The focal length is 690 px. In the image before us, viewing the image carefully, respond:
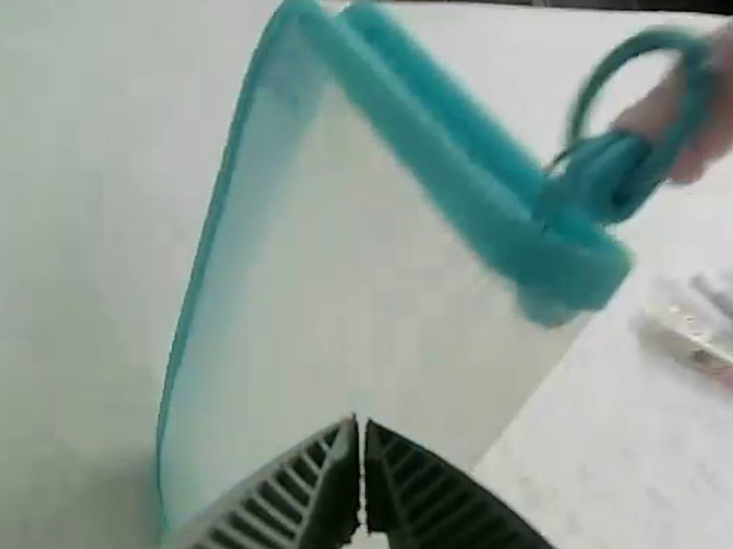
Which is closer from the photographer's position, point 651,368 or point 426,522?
point 426,522

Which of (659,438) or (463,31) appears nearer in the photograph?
(659,438)

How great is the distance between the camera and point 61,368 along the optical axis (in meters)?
0.407

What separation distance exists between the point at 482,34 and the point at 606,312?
0.897 ft

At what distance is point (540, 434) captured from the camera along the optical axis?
1.296 feet

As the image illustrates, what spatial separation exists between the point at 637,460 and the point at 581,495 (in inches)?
1.63

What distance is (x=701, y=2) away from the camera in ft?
6.753

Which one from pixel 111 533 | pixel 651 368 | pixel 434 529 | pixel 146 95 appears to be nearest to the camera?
pixel 434 529

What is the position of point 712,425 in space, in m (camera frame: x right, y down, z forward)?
(0.206, 0.090, 0.401)

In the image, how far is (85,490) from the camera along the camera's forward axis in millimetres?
370

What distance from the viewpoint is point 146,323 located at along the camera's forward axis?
42.5cm

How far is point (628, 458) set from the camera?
0.388 meters

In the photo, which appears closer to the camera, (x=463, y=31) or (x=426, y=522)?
(x=426, y=522)

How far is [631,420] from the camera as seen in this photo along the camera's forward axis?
15.80 inches

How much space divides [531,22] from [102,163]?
0.370m

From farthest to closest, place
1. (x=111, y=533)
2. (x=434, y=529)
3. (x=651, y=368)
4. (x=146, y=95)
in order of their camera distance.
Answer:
(x=146, y=95)
(x=651, y=368)
(x=111, y=533)
(x=434, y=529)

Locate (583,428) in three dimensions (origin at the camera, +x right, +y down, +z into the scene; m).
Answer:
(0.128, 0.090, 0.398)

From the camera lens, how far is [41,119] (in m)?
0.508

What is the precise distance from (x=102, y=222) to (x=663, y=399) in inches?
14.74

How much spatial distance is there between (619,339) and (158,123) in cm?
35.6

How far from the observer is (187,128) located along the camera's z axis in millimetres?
511

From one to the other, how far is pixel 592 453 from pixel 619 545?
0.051 m

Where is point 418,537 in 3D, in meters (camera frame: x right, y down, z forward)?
(0.008, 0.039, 0.101)
